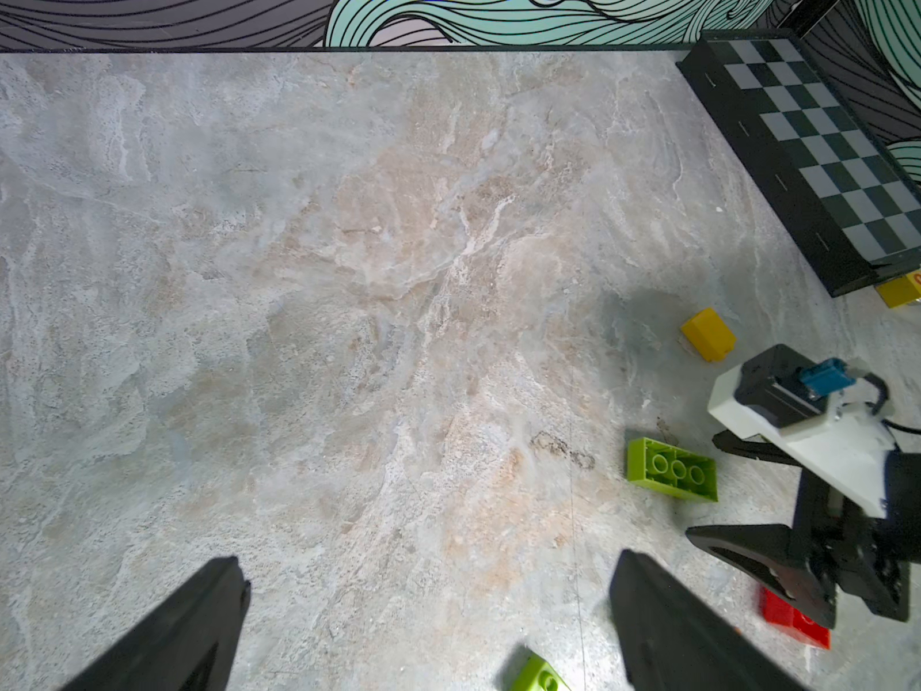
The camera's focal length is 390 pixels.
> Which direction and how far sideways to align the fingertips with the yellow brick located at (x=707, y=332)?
0.267 m right.
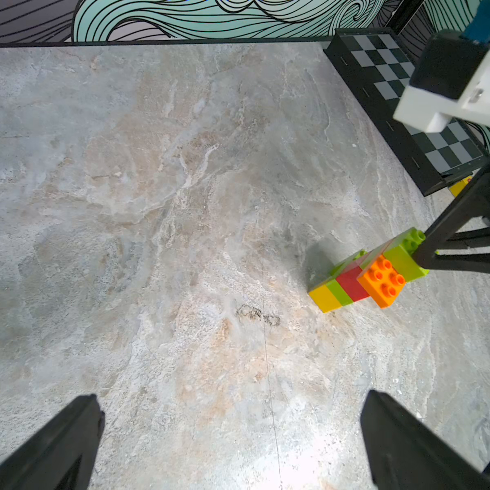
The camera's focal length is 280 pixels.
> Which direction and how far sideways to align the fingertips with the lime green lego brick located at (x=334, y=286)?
0.121 m right.
